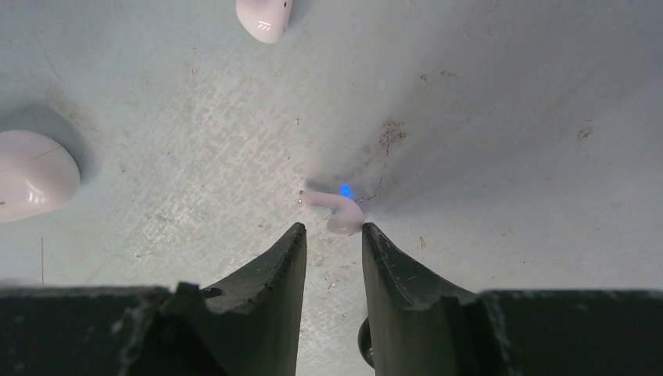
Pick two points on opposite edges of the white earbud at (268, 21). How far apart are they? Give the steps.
Physical size ≈ 1.6 cm
Endpoints: (241, 21), (288, 21)
Size in the image = 288 − 241 = 47 px
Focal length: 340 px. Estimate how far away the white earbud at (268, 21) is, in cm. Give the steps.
Depth = focal length × physical size ÷ size in the image = 340 × 1.6 ÷ 47 = 11.6 cm
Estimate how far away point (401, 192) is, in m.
0.15
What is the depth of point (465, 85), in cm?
12.2
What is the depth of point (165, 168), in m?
0.16
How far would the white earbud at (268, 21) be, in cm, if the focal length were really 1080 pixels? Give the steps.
Depth = focal length × physical size ÷ size in the image = 1080 × 1.6 ÷ 47 = 36.8 cm
